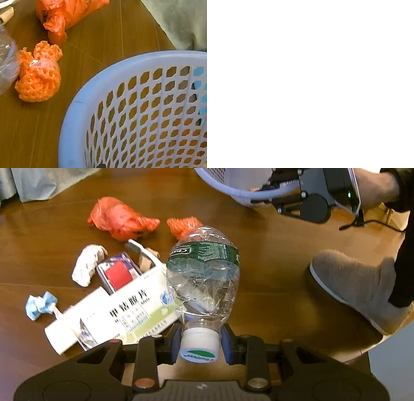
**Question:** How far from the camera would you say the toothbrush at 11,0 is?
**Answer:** The toothbrush at 11,0 lies at roughly 26.7 centimeters from the camera.

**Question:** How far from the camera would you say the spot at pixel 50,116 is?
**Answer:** The spot at pixel 50,116 lies at roughly 28.1 centimeters from the camera.

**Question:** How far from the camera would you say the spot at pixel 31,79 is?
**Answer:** The spot at pixel 31,79 lies at roughly 24.6 centimeters from the camera.

